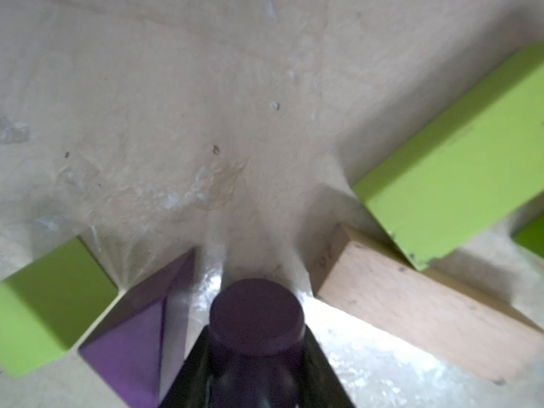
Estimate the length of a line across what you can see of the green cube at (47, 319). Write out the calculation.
Physical size ≈ 2.9 cm
Edge pixels: (15, 272), (68, 350)
Size in the image = sqrt((68 - 15)^2 + (350 - 272)^2) = 94 px
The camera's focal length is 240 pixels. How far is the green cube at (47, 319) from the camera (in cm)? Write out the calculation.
Distance = focal length * physical size / size in the image = 240 * 2.9 / 94 = 7.4 cm
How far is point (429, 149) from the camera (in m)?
0.067
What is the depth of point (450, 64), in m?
0.072
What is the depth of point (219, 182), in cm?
8.9
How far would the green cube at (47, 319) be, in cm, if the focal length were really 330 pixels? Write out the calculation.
Distance = focal length * physical size / size in the image = 330 * 2.9 / 94 = 10.2 cm
